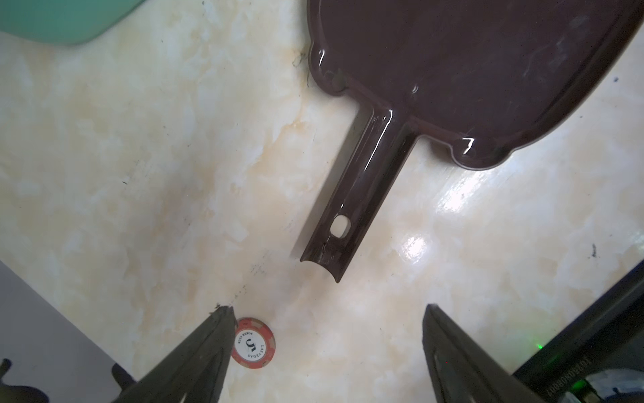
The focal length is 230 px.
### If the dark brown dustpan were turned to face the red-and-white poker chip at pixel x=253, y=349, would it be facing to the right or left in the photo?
left

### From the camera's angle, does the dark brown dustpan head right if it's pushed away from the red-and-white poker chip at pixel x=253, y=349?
yes

